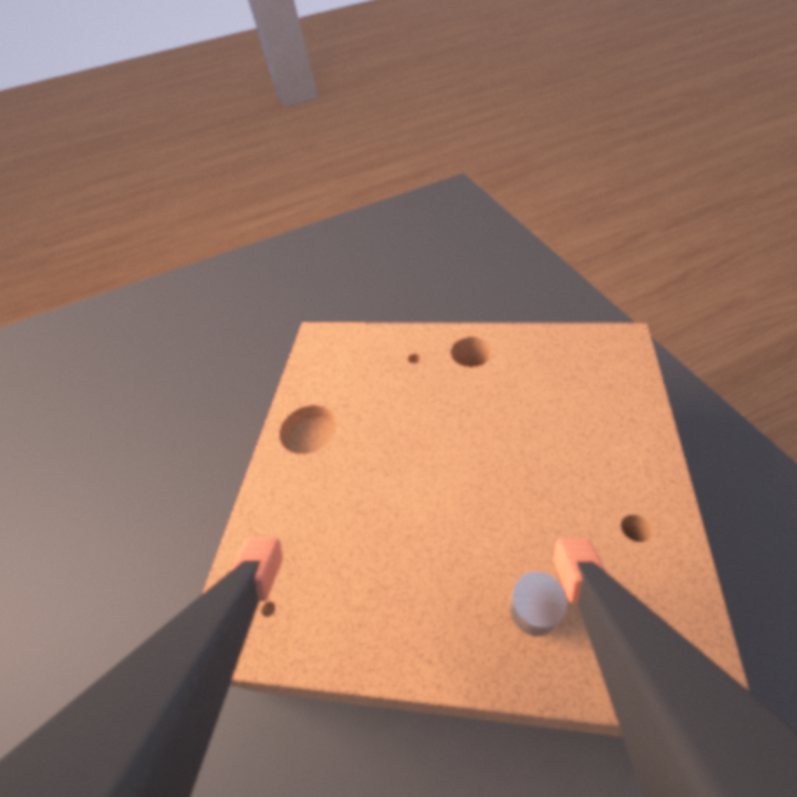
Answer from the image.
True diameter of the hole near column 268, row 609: 5 millimeters
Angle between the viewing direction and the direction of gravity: 38°
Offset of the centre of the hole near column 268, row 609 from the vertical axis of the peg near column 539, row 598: 94 millimeters
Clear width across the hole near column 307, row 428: 27 millimeters
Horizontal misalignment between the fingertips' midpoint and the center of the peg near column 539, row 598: 36 millimeters
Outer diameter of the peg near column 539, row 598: 16 millimeters
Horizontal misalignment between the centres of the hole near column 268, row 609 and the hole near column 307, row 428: 77 millimeters
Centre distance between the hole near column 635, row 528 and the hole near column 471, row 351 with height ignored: 108 millimeters
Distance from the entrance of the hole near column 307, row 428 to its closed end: 10 millimeters
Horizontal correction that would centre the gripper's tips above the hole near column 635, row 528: 79 millimeters
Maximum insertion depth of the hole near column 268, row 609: 4 millimeters
